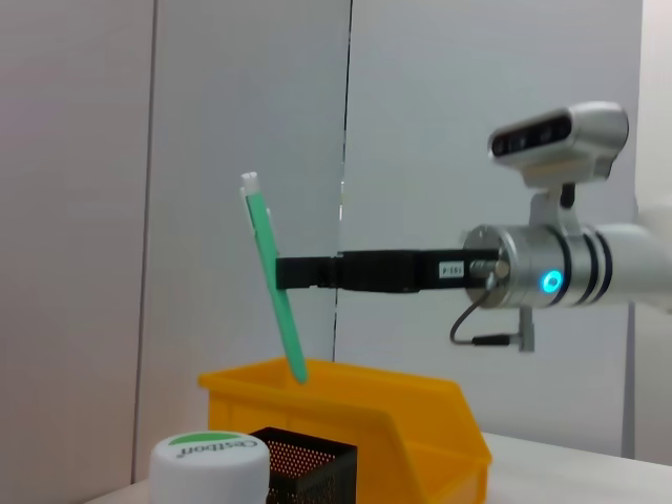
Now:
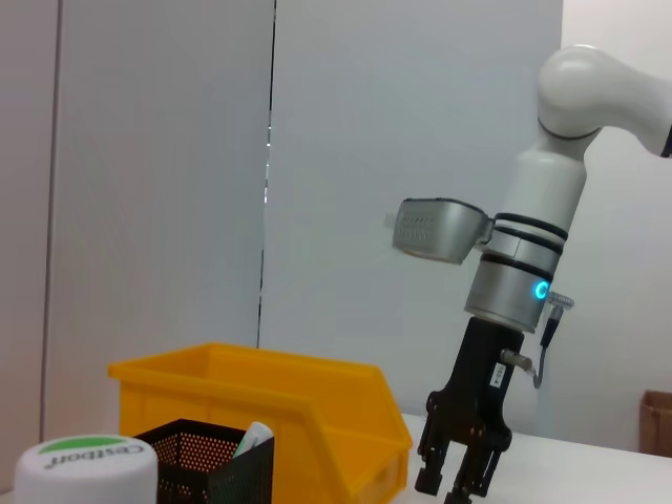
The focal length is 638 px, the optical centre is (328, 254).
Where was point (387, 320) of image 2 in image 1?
[463, 336]
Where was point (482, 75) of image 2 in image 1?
[558, 88]
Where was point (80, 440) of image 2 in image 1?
[201, 434]
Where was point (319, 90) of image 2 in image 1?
[392, 109]
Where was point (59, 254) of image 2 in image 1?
[152, 271]
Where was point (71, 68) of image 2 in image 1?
[163, 98]
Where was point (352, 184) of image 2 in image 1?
[425, 200]
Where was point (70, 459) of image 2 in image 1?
[197, 450]
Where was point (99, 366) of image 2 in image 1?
[186, 377]
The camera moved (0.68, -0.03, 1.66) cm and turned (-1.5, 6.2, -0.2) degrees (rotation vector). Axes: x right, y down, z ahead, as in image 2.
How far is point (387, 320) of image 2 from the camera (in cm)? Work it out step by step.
In image 1: (463, 336)
Lens distortion: small
Without the rotation = (463, 336) rotated by (1.5, -6.2, 0.2) degrees = (392, 318)
Parallax in x = 392 - 387 = 5 px, too small to triangulate
Estimated depth ≈ 91.5 cm
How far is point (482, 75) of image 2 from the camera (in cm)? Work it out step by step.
In image 1: (558, 88)
Lens distortion: small
Without the rotation = (558, 88) rotated by (1.5, -6.2, 0.2) degrees = (485, 76)
Parallax in x = 485 - 482 = 3 px, too small to triangulate
Estimated depth ≈ 87.3 cm
